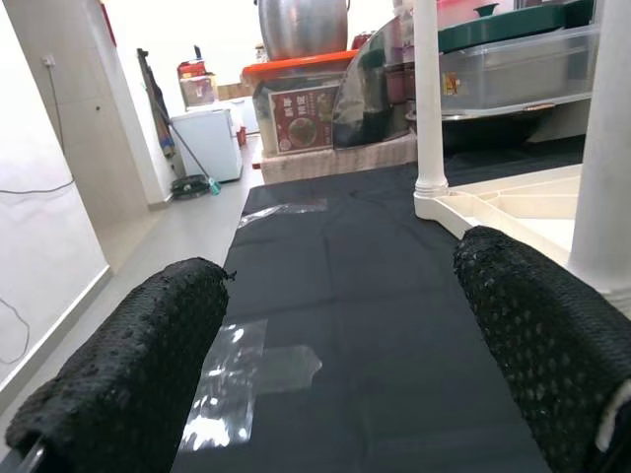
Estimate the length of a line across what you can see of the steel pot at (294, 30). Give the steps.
Physical size ≈ 25.5 cm
Opposite edges: (261, 30), (347, 30)
Size in pixels = 347 − 261 = 86 px
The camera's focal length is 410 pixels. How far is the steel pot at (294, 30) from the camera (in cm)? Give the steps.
Depth = focal length × physical size ÷ size in pixels = 410 × 25.5 ÷ 86 = 121.6 cm
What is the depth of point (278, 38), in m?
1.187
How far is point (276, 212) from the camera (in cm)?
74.2
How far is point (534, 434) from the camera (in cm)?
7.4
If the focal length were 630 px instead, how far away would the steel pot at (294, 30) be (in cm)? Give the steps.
Depth = focal length × physical size ÷ size in pixels = 630 × 25.5 ÷ 86 = 186.8 cm
